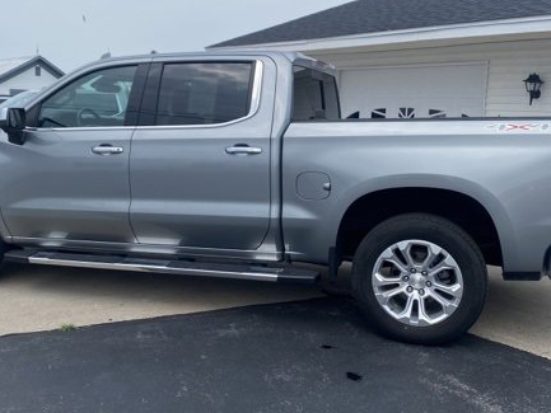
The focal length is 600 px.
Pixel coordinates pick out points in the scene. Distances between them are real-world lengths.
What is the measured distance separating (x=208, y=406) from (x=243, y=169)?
5.43 feet

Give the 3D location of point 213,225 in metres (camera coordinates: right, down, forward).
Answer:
(-0.45, 0.14, 4.39)

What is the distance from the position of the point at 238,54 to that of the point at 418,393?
265 cm

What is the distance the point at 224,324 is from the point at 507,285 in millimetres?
2731

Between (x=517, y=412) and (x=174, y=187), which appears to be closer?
(x=517, y=412)

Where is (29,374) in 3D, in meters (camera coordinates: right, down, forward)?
(-1.44, 0.98, 3.56)

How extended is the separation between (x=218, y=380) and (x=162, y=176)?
1.59 meters

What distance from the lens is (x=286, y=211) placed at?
425 cm

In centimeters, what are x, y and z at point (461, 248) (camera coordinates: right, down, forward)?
(119, 27, 393)

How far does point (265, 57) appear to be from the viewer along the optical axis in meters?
4.44

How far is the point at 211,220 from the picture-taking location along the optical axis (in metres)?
4.38

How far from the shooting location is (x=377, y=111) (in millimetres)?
9919

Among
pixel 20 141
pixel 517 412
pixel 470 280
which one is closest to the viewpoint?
pixel 517 412

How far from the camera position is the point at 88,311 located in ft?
15.2

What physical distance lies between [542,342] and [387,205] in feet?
4.65

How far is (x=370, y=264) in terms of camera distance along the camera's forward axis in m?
4.10

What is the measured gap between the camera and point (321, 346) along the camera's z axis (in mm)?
4110

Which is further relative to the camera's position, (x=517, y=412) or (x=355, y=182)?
(x=355, y=182)

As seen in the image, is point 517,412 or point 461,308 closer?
point 517,412

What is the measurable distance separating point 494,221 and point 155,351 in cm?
232

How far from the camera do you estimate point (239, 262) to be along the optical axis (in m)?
4.46

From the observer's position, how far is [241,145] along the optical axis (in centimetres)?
426

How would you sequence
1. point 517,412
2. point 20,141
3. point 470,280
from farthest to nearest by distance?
point 20,141
point 470,280
point 517,412
